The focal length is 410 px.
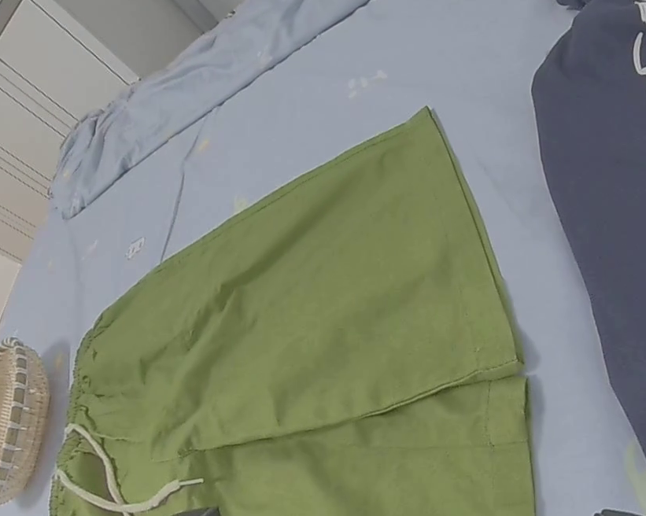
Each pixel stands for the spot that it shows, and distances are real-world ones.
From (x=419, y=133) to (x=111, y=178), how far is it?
0.77m

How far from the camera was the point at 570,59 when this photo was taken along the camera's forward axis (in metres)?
0.27

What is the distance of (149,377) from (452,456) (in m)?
0.32

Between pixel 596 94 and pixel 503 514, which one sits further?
pixel 596 94

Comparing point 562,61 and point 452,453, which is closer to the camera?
point 452,453

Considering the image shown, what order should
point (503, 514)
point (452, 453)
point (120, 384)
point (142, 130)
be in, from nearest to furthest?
point (503, 514) → point (452, 453) → point (120, 384) → point (142, 130)

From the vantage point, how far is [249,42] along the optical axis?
0.69 m

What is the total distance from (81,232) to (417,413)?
0.90m

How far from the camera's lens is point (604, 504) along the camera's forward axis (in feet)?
0.45

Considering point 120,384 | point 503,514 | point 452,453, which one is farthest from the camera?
point 120,384

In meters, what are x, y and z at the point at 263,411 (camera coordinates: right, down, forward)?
(-0.042, 0.102, 0.266)

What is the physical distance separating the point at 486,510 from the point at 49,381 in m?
0.69

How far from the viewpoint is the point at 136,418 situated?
0.37 metres

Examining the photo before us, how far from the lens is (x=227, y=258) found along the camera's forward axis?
39.9 centimetres

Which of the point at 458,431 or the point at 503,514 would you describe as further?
the point at 458,431

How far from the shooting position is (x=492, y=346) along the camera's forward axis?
20.4cm

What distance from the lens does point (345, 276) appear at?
0.998 feet

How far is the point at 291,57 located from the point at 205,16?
1.25 meters

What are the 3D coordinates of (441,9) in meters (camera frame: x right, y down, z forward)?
(0.136, -0.317, 0.466)

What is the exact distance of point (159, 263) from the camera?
1.731ft

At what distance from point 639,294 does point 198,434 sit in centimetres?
30.1

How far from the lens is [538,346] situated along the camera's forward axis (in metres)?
0.20

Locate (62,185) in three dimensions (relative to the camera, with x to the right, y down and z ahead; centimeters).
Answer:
(-72.1, -21.4, 106.6)
